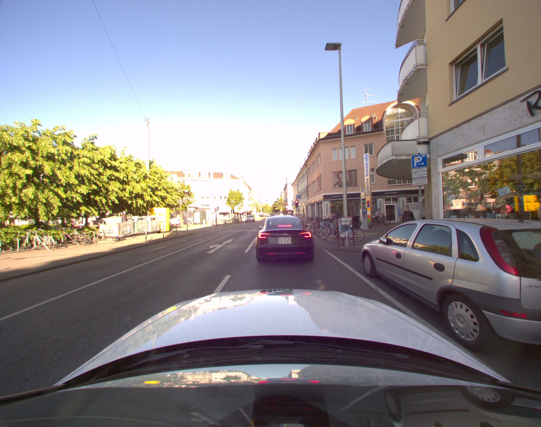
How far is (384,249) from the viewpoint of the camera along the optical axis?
158 inches

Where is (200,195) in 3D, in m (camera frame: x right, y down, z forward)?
(-29.10, -6.60, 79.31)

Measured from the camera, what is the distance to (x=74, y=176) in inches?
463

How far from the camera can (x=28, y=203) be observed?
1006 centimetres

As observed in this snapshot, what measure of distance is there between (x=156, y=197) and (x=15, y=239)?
413 inches

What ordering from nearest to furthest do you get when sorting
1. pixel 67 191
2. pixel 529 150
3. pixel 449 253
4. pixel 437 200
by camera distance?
pixel 449 253, pixel 529 150, pixel 437 200, pixel 67 191

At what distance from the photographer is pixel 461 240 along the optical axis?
2.52m

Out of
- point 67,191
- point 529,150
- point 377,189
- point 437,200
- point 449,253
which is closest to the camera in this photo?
point 449,253

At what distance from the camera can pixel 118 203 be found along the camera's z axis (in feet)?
52.0

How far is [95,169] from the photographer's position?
1380 centimetres

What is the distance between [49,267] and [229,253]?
606 cm

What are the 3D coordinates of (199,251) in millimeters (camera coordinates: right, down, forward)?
(-3297, 1684, 8899)

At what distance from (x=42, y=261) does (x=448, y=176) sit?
1616cm

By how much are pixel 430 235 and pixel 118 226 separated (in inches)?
684

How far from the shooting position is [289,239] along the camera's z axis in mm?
5828

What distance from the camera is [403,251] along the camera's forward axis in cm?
342

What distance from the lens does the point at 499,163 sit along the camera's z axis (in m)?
11.0

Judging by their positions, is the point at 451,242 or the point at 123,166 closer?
the point at 451,242

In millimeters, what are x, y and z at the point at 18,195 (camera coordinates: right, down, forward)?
(-12144, -774, 9608)

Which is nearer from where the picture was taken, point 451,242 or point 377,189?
point 451,242

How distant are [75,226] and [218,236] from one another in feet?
31.2

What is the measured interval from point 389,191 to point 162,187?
25.6 meters

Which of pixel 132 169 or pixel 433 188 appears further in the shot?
pixel 132 169
